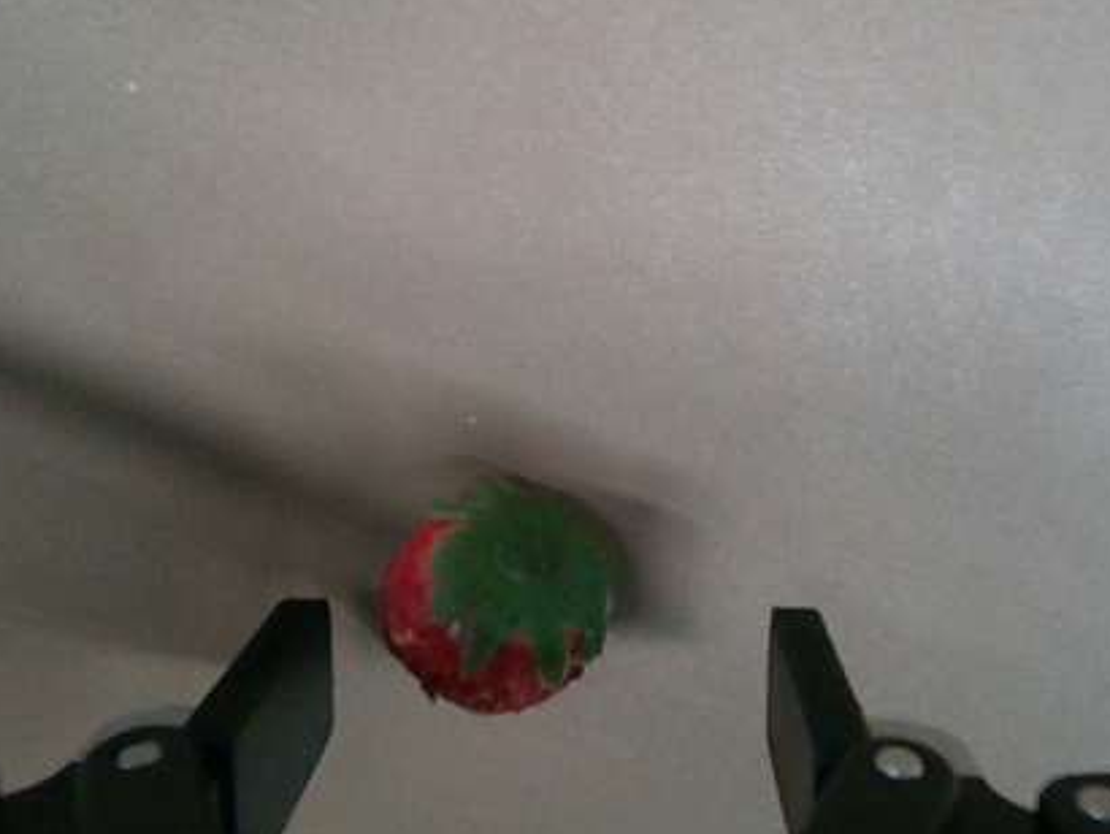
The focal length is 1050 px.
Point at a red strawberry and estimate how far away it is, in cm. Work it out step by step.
Position in the image: (494, 599)
Edge pixels: (420, 678), (577, 521)
Size in the image = √((577 - 420)² + (678 - 521)²) = 222 px
Real size ≈ 3.1 cm
Distance = focal length × real size / size in the image = 1050 × 3.1 / 222 = 14.7 cm
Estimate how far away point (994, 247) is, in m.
0.17
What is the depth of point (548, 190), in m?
0.15
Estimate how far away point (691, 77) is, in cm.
15.3
